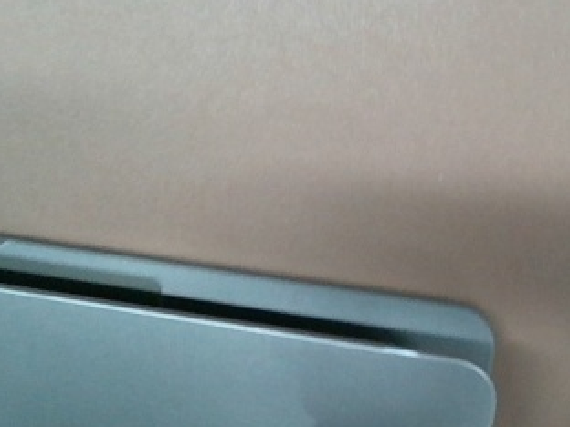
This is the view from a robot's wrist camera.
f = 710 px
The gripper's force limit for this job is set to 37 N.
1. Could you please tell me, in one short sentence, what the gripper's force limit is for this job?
The gripper's force limit is 37 N.
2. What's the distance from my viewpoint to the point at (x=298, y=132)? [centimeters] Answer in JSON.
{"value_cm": 17.4}
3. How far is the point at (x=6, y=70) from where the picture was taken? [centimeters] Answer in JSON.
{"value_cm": 18.7}
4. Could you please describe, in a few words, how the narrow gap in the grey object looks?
Dark, almost black
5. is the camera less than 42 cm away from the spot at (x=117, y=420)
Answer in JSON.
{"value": true}
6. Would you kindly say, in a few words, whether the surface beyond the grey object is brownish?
Yes, it is brownish.
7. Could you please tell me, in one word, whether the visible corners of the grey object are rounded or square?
Rounded
